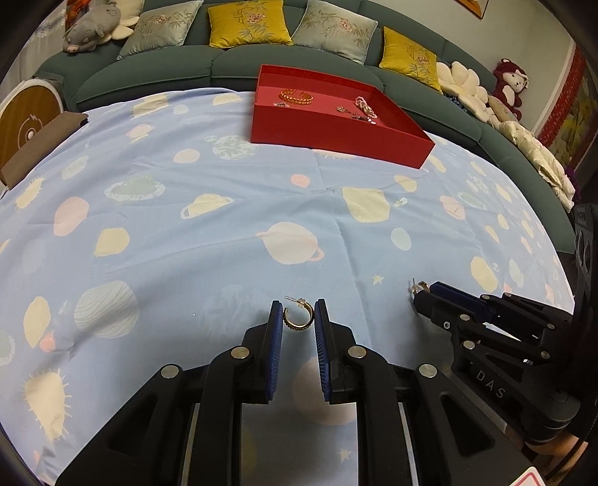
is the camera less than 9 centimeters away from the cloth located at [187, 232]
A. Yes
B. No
B.
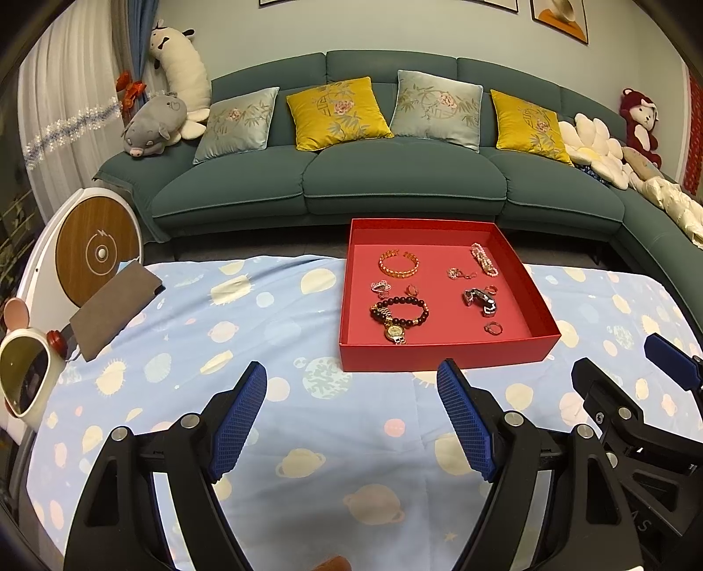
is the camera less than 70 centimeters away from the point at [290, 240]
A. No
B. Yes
A.
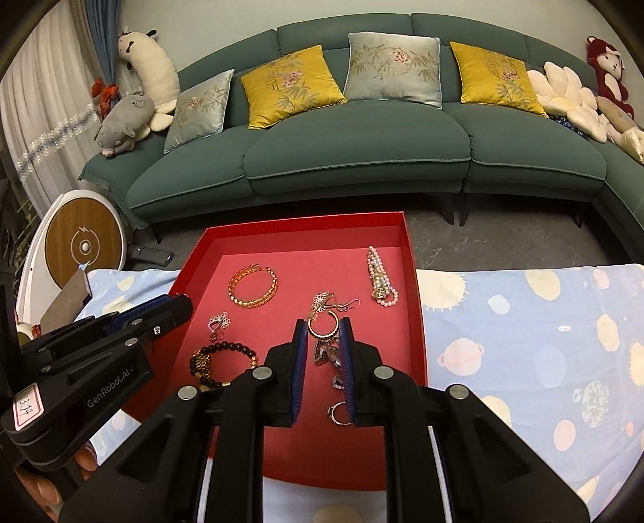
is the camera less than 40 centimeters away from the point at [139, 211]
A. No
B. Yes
A.
